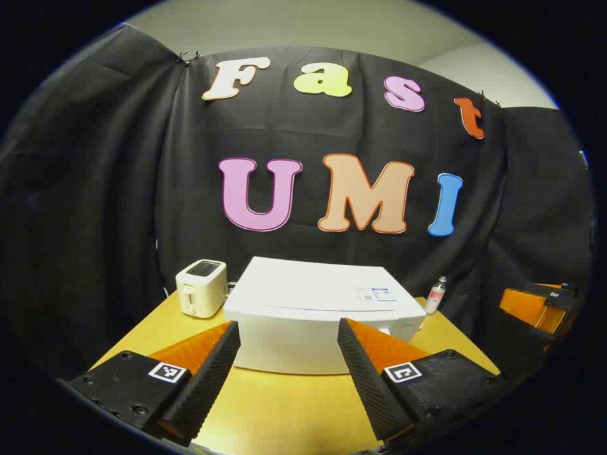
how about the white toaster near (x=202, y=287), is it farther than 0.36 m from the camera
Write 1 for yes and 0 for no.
1
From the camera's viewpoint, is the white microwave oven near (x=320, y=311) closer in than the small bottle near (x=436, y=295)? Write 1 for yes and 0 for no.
1
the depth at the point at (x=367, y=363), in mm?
80 mm
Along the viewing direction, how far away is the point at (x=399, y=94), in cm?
61.0 cm
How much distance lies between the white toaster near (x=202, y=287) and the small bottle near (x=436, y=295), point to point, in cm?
79.5 cm
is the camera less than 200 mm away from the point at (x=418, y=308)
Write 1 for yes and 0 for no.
0
